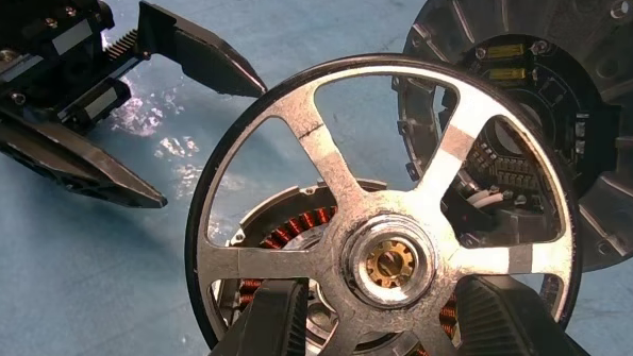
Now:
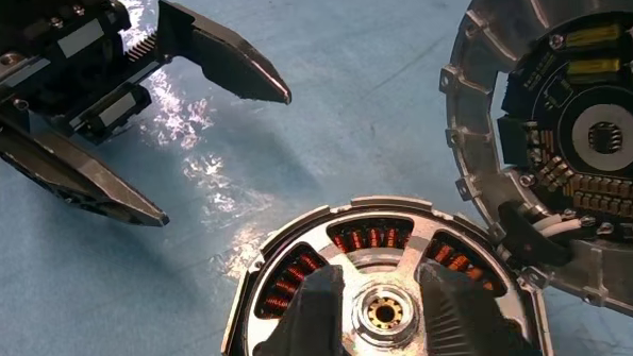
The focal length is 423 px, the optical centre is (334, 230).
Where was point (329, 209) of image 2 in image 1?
[298, 190]
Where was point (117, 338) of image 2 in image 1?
[107, 305]
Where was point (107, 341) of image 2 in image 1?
[98, 308]
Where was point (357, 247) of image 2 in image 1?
[324, 221]
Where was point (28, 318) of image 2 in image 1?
[18, 290]
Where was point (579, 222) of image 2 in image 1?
[501, 196]
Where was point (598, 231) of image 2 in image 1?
[515, 202]
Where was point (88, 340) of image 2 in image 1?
[79, 308]
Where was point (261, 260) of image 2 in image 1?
[241, 234]
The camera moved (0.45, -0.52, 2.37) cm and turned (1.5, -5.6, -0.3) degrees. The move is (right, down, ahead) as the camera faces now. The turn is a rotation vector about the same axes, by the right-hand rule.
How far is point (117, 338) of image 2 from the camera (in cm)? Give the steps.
Same point in image 1: (107, 305)
Lens distortion: small
Without the rotation = (107, 305) rotated by (-1.5, 5.6, 0.3) degrees = (156, 312)
Shift in x = 156 - 117 = 39 px
Pixels from centre = 156 - 334 = -178 px
Depth = (focal length * move right - pixels from centre * move ahead) / shift = (423 * 0.45 - (-178) * 2.37) / 39 = (190.35 - (-421.86)) / 39 = 612.21 / 39 = 15.7 cm
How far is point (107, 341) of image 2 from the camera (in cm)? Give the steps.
Same point in image 1: (98, 308)
Lens distortion: small
Without the rotation = (98, 308) rotated by (-1.5, 5.6, 0.3) degrees = (148, 314)
Shift in x = 148 - 107 = 41 px
Pixels from centre = 148 - 334 = -186 px
Depth = (focal length * move right - pixels from centre * move ahead) / shift = (423 * 0.45 - (-186) * 2.37) / 41 = (190.35 - (-440.82)) / 41 = 631.17 / 41 = 15.4 cm
